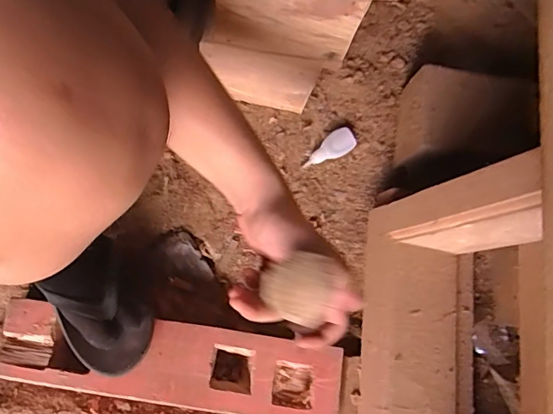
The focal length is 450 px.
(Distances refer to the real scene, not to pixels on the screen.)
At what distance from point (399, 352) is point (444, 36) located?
455 millimetres

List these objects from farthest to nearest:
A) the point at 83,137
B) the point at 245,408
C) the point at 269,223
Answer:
1. the point at 245,408
2. the point at 269,223
3. the point at 83,137

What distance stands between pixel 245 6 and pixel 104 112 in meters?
0.347

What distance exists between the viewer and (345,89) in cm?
68.1

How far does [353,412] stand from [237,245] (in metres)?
0.251

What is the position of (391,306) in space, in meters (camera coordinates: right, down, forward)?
(0.131, 0.119, 0.554)

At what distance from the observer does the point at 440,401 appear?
1.765ft

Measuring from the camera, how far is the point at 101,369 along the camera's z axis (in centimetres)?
47.6

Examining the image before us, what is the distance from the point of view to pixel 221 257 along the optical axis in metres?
0.607

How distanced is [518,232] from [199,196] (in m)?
0.369

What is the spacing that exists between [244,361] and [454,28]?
1.819 ft

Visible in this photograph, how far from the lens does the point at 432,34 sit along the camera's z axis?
2.338 feet

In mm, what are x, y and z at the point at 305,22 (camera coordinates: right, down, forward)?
(25, -187, 485)

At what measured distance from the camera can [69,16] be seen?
0.150m

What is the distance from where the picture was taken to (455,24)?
71.7 cm

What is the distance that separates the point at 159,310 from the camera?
58.3 cm

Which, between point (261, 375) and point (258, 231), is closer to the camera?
point (258, 231)

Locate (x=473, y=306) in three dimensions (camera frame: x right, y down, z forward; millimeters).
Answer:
(237, 126, 600)

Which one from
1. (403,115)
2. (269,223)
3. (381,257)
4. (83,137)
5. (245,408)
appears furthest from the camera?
(403,115)

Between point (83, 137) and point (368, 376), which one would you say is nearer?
point (83, 137)

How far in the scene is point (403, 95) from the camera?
2.203ft

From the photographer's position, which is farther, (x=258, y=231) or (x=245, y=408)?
(x=245, y=408)

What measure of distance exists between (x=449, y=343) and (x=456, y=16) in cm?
46.4
